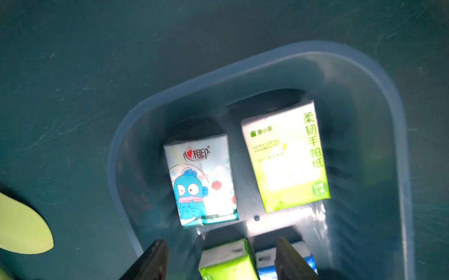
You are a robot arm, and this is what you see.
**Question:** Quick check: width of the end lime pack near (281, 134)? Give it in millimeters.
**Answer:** 54 millimeters

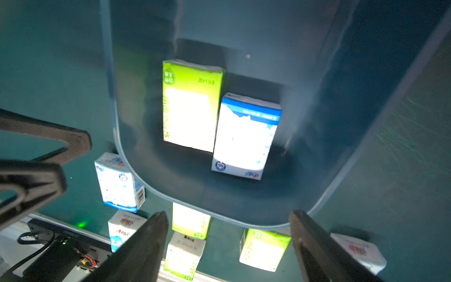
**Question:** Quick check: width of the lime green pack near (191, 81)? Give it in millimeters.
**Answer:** 51 millimeters

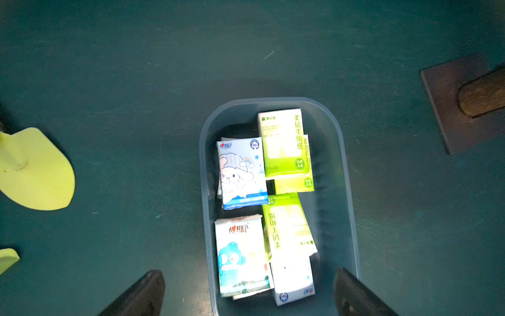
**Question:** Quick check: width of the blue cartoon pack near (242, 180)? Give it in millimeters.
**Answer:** 52 millimeters

